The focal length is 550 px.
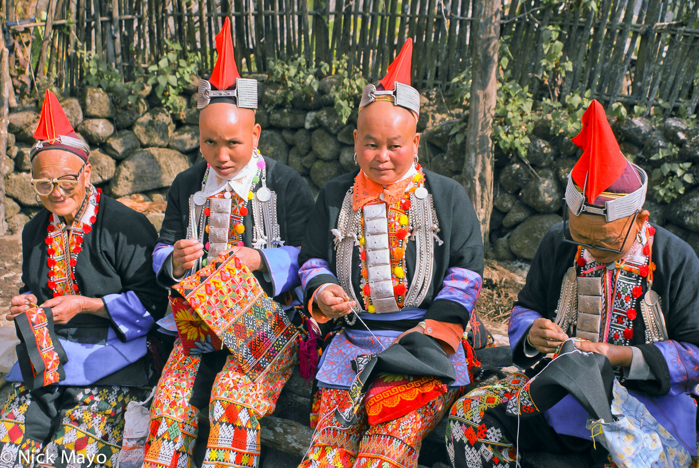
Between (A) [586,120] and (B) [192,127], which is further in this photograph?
(B) [192,127]

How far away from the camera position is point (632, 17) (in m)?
4.62

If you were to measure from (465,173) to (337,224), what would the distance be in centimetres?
244

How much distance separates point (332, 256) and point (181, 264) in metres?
0.77

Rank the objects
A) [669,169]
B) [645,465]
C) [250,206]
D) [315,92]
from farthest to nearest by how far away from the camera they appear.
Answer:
[315,92] > [669,169] > [250,206] > [645,465]

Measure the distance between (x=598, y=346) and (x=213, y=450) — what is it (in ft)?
5.53

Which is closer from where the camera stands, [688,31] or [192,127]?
[688,31]

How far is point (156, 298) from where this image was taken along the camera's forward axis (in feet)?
9.93

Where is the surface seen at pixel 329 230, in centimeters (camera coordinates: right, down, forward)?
(-10, -2, 274)

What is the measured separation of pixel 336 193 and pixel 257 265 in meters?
0.54

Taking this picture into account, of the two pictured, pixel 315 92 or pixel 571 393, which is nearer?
pixel 571 393

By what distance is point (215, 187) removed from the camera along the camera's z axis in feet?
9.73

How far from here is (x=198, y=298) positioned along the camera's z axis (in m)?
2.55

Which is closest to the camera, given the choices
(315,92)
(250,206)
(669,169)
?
(250,206)

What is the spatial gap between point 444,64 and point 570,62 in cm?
114

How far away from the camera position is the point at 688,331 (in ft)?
7.01

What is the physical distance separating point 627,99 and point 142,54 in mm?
4881

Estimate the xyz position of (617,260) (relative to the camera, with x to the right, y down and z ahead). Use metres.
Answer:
(1.09, 0.11, 2.24)

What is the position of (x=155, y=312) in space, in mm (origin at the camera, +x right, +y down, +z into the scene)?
(-1064, 429, 3029)

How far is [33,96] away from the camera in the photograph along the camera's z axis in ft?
19.3

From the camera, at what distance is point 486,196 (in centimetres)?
483

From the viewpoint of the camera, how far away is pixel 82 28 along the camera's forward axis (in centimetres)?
582

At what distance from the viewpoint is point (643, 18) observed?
4.66 m
